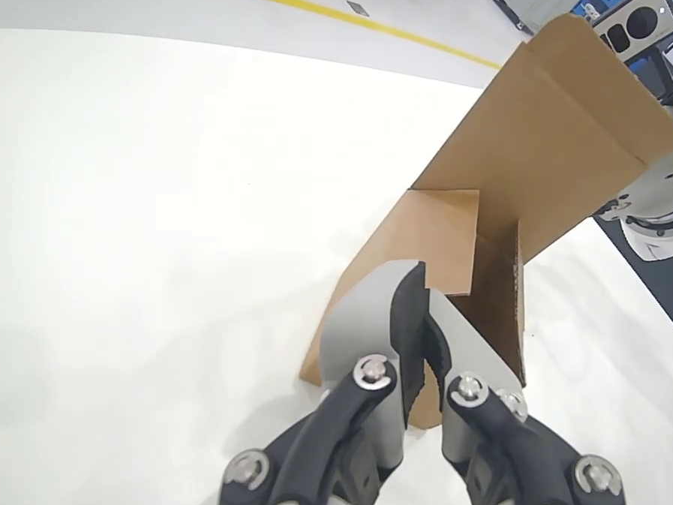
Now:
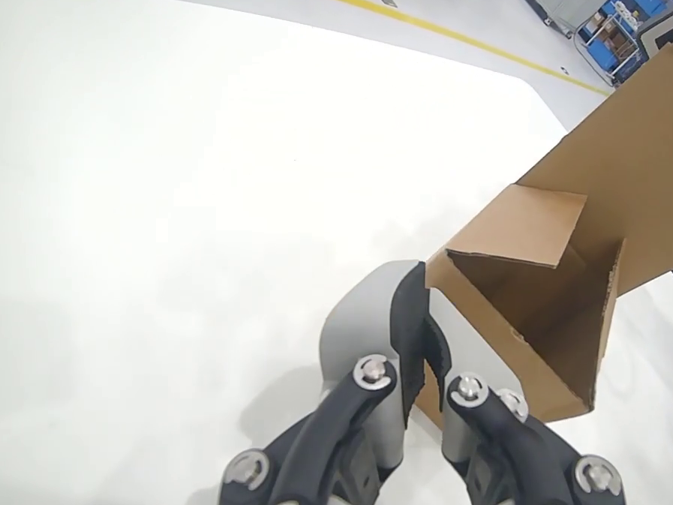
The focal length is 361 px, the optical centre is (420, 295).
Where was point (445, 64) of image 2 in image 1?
[403, 78]
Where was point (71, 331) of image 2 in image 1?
[42, 348]
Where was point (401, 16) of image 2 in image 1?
[372, 25]
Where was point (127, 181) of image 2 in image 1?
[91, 210]
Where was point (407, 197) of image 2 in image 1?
[363, 210]
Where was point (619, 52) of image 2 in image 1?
hidden
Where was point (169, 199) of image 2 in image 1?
[130, 224]
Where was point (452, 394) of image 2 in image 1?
on the gripper
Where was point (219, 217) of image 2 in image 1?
[178, 239]
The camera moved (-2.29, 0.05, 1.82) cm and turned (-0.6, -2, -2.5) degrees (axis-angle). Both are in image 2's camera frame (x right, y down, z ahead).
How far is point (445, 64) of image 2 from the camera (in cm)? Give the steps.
Match in image 1: (403, 78)
Lens distortion: small
Corrected for the turn = (403, 78) rotated by (0.6, 2, 2.5) degrees = (425, 73)
Parallax in x = 425 - 445 = -20 px
Pixels from centre = 425 - 420 = 5 px
Depth = (focal length · move right - pixels from centre · move ahead) / parallax = (361 · (-2.29) - 5 · 1.82) / (-20) = (-826.69 - 9.1) / (-20) = -835.79 / (-20) = 41.8 cm
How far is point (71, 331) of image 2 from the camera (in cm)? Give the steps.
Match in image 1: (42, 348)
Lens distortion: too large to triangulate
Depth by eye ≈ 12.4 cm
